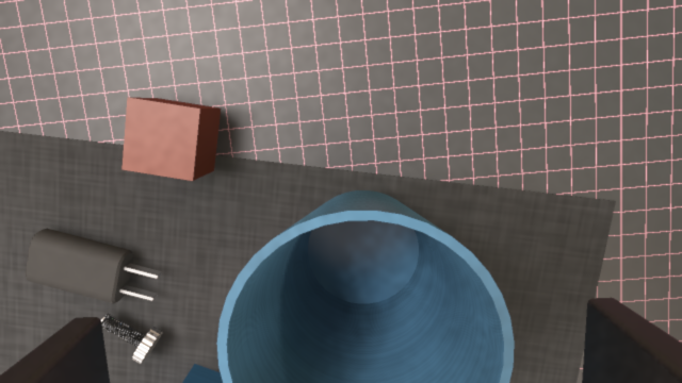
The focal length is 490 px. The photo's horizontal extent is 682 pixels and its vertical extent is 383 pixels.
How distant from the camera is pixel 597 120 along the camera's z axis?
24.3 centimetres

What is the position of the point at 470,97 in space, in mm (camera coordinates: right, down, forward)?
(64, -47, 244)

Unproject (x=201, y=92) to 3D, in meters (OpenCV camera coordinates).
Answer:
(-0.071, -0.051, 0.249)

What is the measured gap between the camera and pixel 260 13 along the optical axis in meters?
0.24

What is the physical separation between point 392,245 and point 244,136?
0.311 ft

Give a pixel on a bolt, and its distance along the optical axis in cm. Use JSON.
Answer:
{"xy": [133, 336], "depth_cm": 26.2}

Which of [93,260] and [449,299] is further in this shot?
[93,260]

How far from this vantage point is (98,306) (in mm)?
272

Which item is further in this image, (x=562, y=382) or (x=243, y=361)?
(x=562, y=382)

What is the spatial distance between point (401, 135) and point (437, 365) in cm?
11.3

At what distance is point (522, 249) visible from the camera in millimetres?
256

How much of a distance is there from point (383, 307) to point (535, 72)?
140mm

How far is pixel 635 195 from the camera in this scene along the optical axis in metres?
0.25

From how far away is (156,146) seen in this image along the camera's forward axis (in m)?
0.22

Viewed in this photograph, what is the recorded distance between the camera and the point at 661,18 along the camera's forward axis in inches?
9.21

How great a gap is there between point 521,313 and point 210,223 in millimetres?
173

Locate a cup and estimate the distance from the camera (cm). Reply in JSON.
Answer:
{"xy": [364, 303], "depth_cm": 26.1}

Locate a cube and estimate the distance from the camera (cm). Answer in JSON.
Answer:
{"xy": [169, 137], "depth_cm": 22.0}

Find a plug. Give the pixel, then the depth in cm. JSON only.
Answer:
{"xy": [83, 266], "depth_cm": 25.0}

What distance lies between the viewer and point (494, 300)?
5.75 inches

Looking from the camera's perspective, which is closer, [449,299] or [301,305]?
[449,299]
